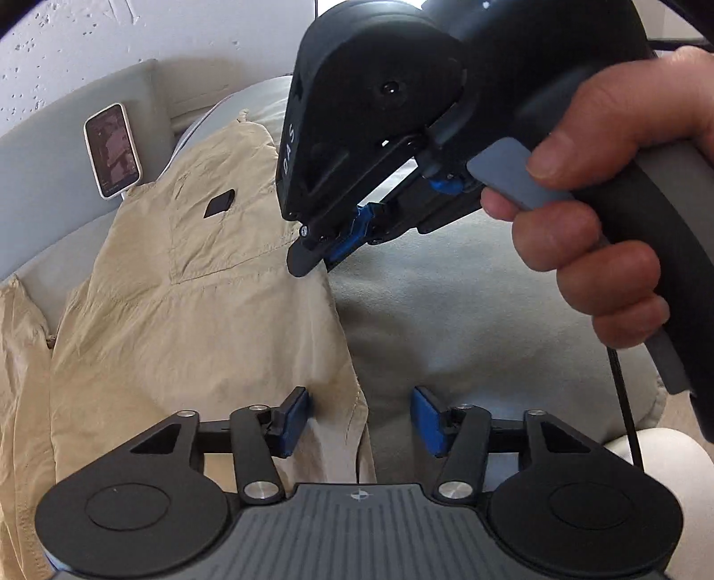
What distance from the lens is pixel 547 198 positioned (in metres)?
0.080

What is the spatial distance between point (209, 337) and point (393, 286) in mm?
119

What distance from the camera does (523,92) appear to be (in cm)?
6.8

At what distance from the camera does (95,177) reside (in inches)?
14.85

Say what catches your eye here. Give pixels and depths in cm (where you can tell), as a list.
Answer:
- khaki trousers (201, 312): 20.6 cm
- pale cover (468, 312): 16.9 cm
- phone (114, 150): 37.9 cm
- sofa (40, 179)

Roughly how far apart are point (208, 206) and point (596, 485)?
1.055 ft

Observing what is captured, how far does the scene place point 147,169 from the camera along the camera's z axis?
423mm

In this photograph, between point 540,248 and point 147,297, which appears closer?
point 540,248

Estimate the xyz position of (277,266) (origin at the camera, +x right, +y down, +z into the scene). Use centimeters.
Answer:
(-5.3, -2.9, 20.4)

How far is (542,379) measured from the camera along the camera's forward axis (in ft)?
0.485

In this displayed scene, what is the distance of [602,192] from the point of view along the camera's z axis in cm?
6.8

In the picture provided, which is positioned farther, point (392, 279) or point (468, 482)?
point (392, 279)

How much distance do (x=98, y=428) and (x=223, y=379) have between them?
0.361 feet

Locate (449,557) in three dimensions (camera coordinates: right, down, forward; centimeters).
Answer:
(1.4, 3.9, 4.1)

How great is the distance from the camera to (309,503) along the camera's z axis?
56mm

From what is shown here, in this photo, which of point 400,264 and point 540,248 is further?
point 400,264

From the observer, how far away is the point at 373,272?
191mm

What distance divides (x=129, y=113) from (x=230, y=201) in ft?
1.241
